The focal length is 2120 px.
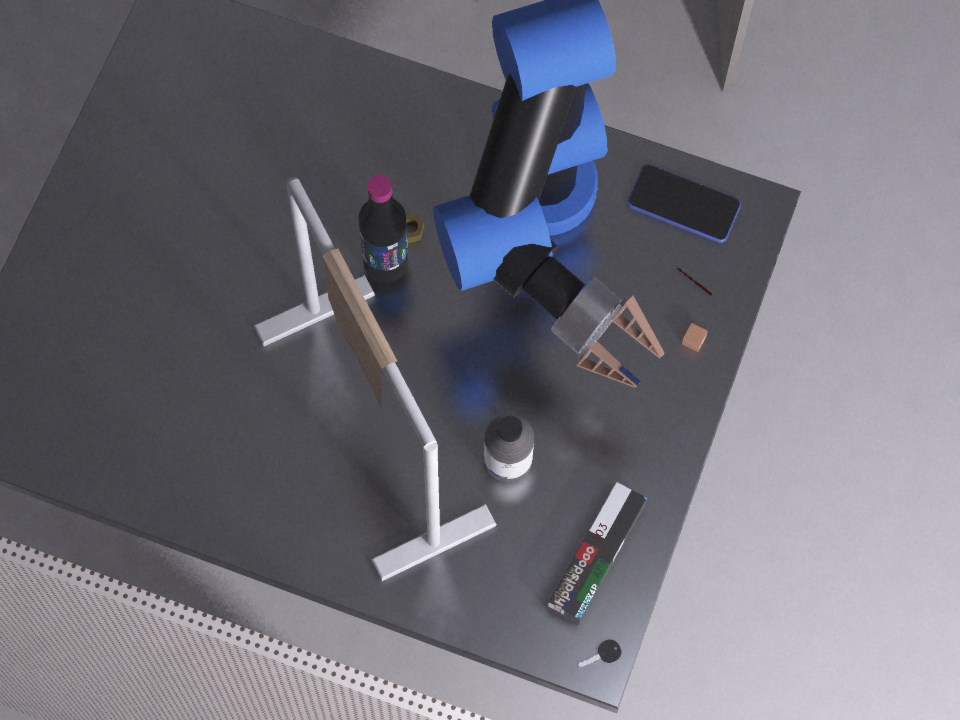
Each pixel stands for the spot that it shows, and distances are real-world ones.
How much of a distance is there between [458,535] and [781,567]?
83.6 cm

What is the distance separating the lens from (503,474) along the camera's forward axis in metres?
2.671

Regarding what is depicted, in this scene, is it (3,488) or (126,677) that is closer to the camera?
(126,677)

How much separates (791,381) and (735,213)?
0.669 meters

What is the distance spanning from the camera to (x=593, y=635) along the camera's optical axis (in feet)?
8.623

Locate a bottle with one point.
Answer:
(508,448)

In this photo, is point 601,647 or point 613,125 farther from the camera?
point 613,125

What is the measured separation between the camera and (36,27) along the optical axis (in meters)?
3.657

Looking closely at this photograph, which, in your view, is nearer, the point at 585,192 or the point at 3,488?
the point at 585,192

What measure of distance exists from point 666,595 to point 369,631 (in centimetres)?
46.5

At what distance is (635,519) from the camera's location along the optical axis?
2.652 meters

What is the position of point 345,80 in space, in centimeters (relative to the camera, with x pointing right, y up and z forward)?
(-18.4, 38.3, 290.4)

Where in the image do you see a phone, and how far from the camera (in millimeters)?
[684, 203], 2833 millimeters

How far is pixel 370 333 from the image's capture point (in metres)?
2.342

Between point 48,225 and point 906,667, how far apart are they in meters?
1.463

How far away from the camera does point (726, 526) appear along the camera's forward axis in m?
3.346

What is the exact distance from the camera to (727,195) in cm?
283.7

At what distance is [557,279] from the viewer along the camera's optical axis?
100.25 inches

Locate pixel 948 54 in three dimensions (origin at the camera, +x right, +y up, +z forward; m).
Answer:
(0.807, 0.526, 3.654)
